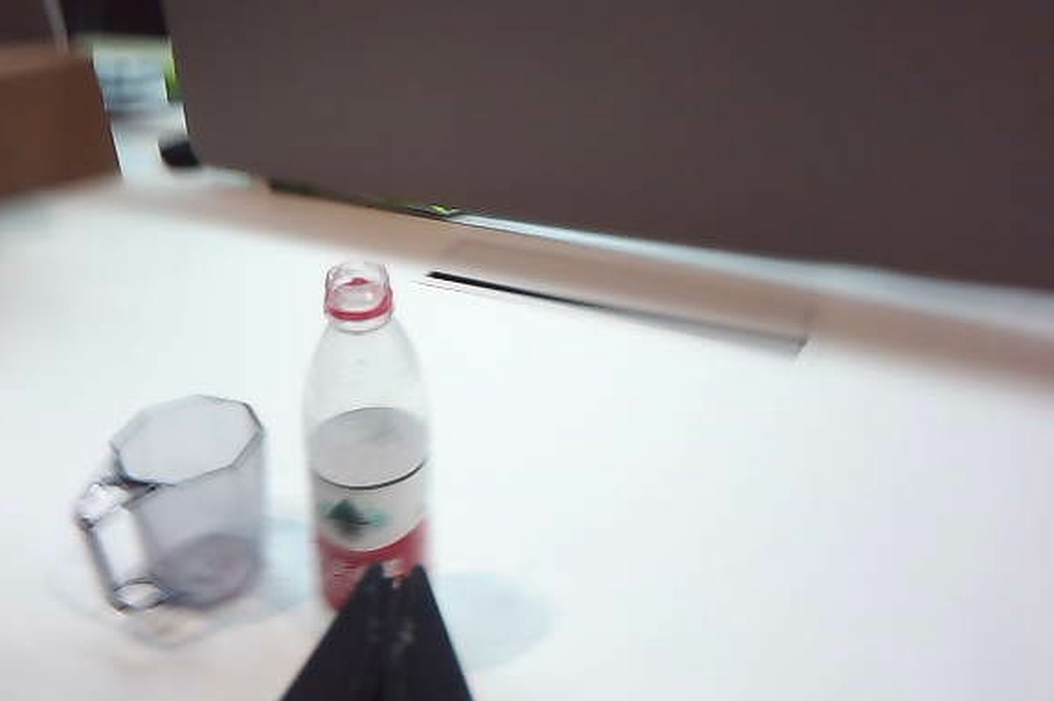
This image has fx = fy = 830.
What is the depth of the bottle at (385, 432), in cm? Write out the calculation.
Actual size ≈ 6.0 cm
Endpoints: (306, 438), (429, 430)
Size in pixels = sqrt((429 - 306)^2 + (438 - 430)^2) = 123 px
Depth = focal length * actual size / size in pixels = 830 * 6.0 / 123 = 40.5 cm
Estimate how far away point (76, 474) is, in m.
0.604
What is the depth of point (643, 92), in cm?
82.9
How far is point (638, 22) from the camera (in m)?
0.801
